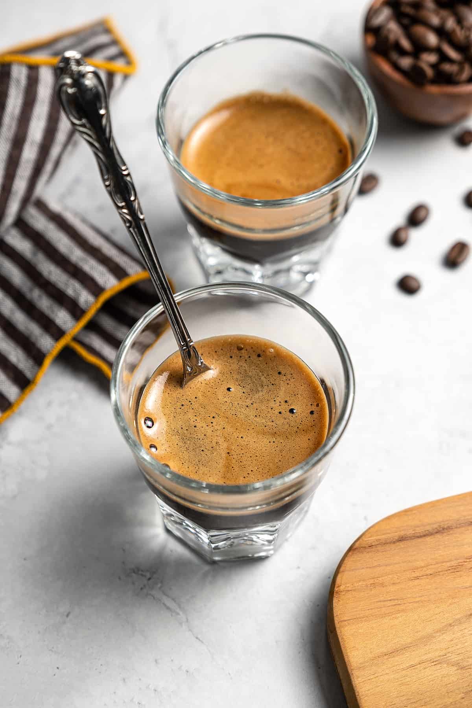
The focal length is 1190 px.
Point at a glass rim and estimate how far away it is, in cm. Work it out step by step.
Pixel: (264, 482)
Endpoints: (112, 408), (354, 386)
Apparent size = √((354 - 112)² + (408 - 386)²) = 243 px
Physical size ≈ 7.5 cm
Distance from the camera = focal length × physical size / apparent size = 1190 × 7.5 / 243 = 36.7 cm
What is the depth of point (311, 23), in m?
0.542
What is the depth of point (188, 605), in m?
0.412
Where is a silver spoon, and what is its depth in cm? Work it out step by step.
Pixel: (118, 185)
Endpoints: (64, 54), (197, 375)
Apparent size = √((197 - 64)² + (375 - 54)²) = 347 px
Physical size ≈ 9.9 cm
Distance from the camera = focal length × physical size / apparent size = 1190 × 9.9 / 347 = 34.0 cm
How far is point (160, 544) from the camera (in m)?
0.425
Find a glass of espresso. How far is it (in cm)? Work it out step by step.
Pixel: (234, 414)
Endpoints: (219, 559), (247, 284)
Apparent size = √((247 - 219)² + (559 - 284)²) = 276 px
Physical size ≈ 9.1 cm
Distance from the camera = focal length × physical size / apparent size = 1190 × 9.1 / 276 = 39.2 cm
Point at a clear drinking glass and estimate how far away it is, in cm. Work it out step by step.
Pixel: (253, 501)
Endpoints: (228, 559), (240, 284)
Apparent size = √((240 - 228)² + (559 - 284)²) = 275 px
Physical size ≈ 9.0 cm
Distance from the camera = focal length × physical size / apparent size = 1190 × 9.0 / 275 = 38.9 cm
